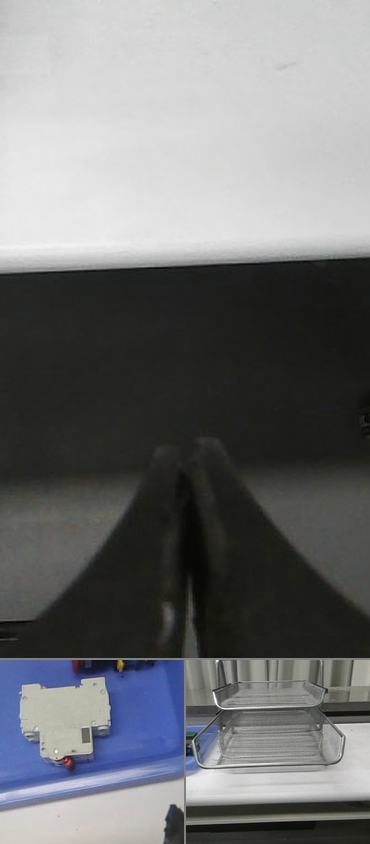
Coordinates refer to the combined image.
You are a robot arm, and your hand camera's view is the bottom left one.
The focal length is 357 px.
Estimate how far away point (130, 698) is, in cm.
33.9
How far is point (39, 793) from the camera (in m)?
0.301
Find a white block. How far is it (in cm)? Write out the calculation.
Location: (64, 717)
Opposite edges: (21, 728), (110, 718)
Span in pixels = sqrt((110 - 21)**2 + (728 - 718)**2) = 90 px
Real span ~ 7.6 cm
Distance from the camera = focal length * real span / span in pixels = 357 * 7.6 / 90 = 30.1 cm
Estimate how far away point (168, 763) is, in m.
0.295
